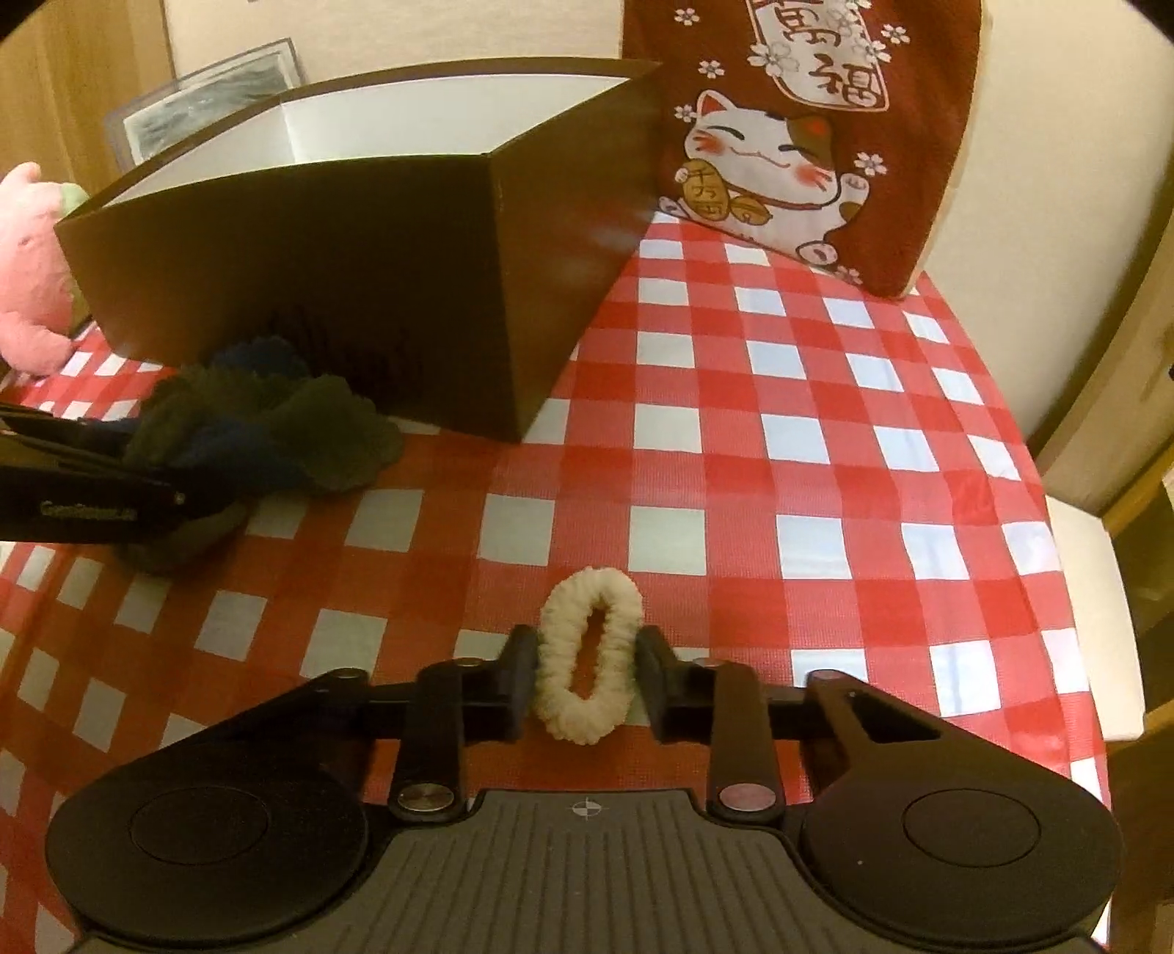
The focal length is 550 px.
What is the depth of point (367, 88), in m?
0.317
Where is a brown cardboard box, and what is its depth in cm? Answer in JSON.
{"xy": [434, 230], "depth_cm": 14.9}
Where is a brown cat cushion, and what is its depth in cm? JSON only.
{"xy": [817, 120], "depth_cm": 24.4}
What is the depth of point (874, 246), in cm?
27.8
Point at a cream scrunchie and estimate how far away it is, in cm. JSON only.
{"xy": [572, 717], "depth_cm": 13.8}
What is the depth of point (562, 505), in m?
0.206
